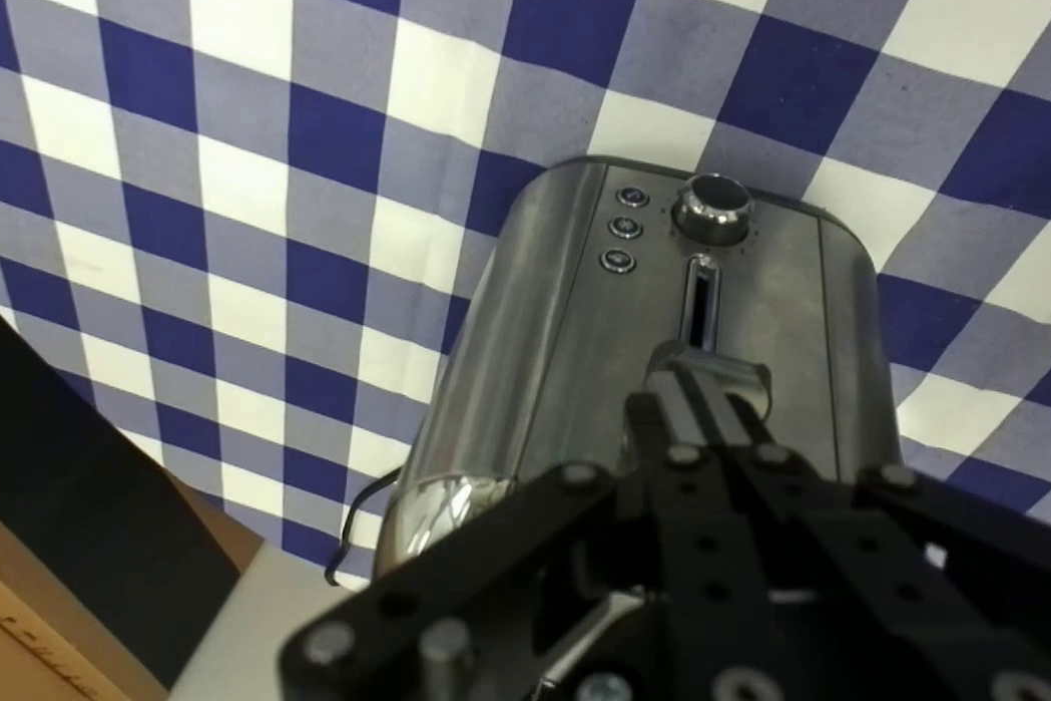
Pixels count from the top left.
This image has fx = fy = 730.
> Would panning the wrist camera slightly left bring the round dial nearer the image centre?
no
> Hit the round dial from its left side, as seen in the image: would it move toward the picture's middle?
no
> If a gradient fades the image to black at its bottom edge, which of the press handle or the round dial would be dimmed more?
the press handle
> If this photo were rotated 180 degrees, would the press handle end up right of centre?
no
